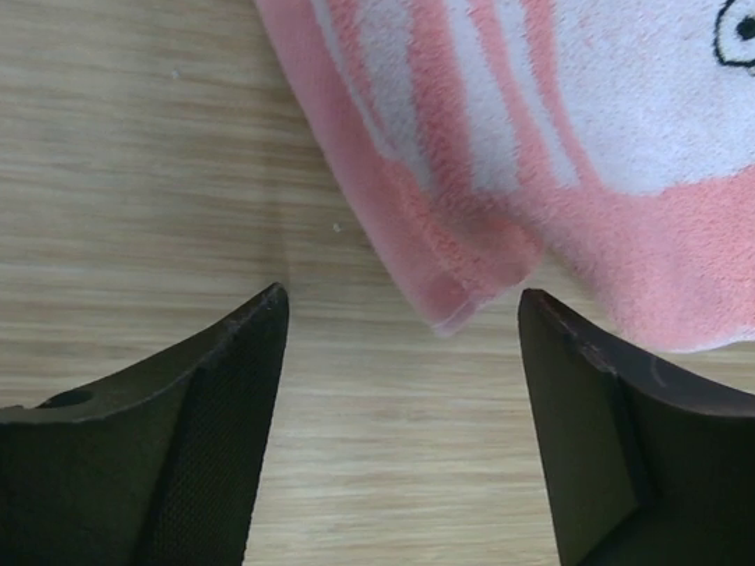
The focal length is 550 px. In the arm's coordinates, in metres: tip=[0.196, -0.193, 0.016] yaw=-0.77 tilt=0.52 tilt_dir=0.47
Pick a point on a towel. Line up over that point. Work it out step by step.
Towel: pixel (616, 84)
Where the gripper would land: (402, 288)
Gap right in the picture ≈ 0.055 m
Gap up in the picture ≈ 0.056 m
Picture right, in the arm's axes = (cos(yaw), sin(yaw)) = (cos(-0.77), sin(-0.77)) = (0.718, -0.696)
Picture up, in the arm's axes = (-sin(yaw), cos(yaw)) = (0.696, 0.718)
Move = gap right * picture right + gap up * picture up = 0.055 * (0.718, -0.696) + 0.056 * (0.696, 0.718) = (0.078, 0.002) m
Target = tip + move = (0.196, -0.193) + (0.078, 0.002) = (0.274, -0.191) m
Length of the move = sqrt(0.078^2 + 0.002^2) = 0.078 m
Already lined up (within 0.02 m)? 0.078 >= 0.02, so no
